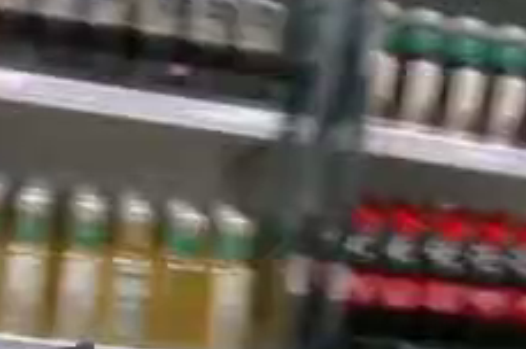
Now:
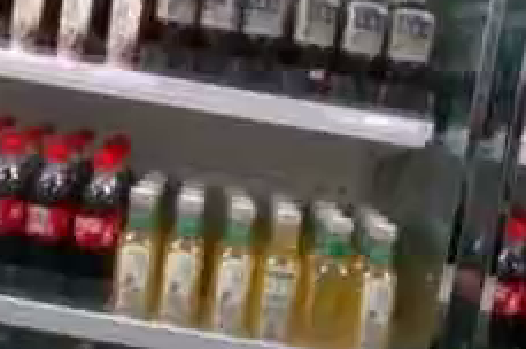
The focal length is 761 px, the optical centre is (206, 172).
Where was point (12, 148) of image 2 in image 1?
out of view
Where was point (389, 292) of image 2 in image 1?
[245, 288]
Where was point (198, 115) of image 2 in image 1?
[45, 111]
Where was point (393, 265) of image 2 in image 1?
[247, 259]
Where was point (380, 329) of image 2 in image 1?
[236, 326]
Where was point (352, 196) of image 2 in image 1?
[204, 190]
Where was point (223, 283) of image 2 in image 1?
[72, 287]
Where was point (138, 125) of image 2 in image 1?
out of view
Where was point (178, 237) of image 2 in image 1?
[20, 241]
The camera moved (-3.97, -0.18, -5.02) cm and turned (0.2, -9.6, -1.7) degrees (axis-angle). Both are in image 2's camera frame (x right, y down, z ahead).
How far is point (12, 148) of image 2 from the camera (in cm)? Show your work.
In image 1: out of view, so can't triangulate
Estimated depth ≈ 114.1 cm
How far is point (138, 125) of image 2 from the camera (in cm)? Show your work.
In image 1: out of view, so can't triangulate
Estimated depth ≈ 140.3 cm
